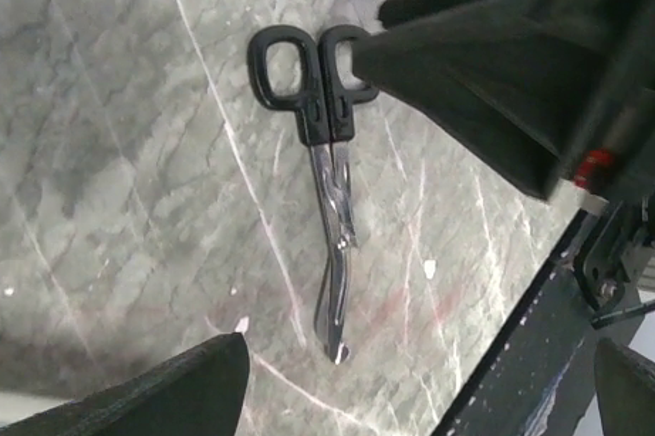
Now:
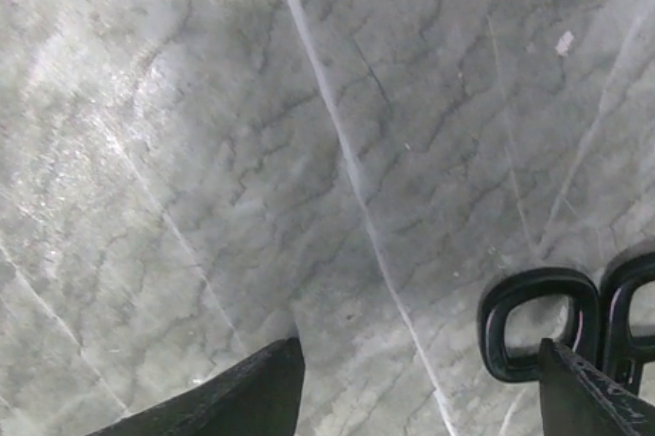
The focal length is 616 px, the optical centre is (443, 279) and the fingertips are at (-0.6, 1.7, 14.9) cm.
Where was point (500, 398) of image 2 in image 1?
[269, 135]
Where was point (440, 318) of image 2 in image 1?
[222, 57]
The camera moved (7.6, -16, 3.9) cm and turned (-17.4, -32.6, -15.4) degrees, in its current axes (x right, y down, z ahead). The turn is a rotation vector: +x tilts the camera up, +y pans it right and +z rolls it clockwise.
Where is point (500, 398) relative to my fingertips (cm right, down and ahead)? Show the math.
In image 1: (269, 135)
Lens distortion: small
With the camera's turn undone = (269, 135) rotated by (17.4, 32.6, 15.4) degrees = (712, -92)
Parallax in y = -92 - 398 = -490 px
Pixels from centre = -92 - 279 = -371 px
Depth = (focal length × move down - pixels from centre × move ahead) / parallax = (616 × (-16) - (-371) × 3.9) / (-490) = (-9856 - (-1446.9)) / (-490) = -8409.1 / (-490) = 17.2 cm
Right of the camera = (x - centre x) × depth / focal length = (500 - 443) × 17.2 / 616 = 1.6 cm
Down from the camera = (y - centre y) × depth / focal length = (398 - 279) × 17.2 / 616 = 3.3 cm
From the fingertips = (right, down, depth) - fingertips = (1.6, 3.3, 17.2) - (-0.6, 1.7, 14.9) = (2.2, 1.6, 2.3) cm
Between the fingers? no
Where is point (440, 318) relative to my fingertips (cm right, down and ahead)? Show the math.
In image 1: (222, 57)
Lens distortion: small
With the camera's turn undone = (222, 57) rotated by (17.4, 32.6, 15.4) degrees = (684, -199)
Parallax in y = -199 - 318 = -517 px
Pixels from centre = -199 - 279 = -478 px
Depth = (focal length × move down - pixels from centre × move ahead) / parallax = (616 × (-16) - (-478) × 3.9) / (-517) = (-9856 - (-1864.2)) / (-517) = -7991.8 / (-517) = 15.5 cm
Right of the camera = (x - centre x) × depth / focal length = (440 - 443) × 15.5 / 616 = -0.1 cm
Down from the camera = (y - centre y) × depth / focal length = (318 - 279) × 15.5 / 616 = 1.0 cm
From the fingertips = (right, down, depth) - fingertips = (-0.1, 1.0, 15.5) - (-0.6, 1.7, 14.9) = (0.5, -0.7, 0.6) cm
Between the fingers? maybe
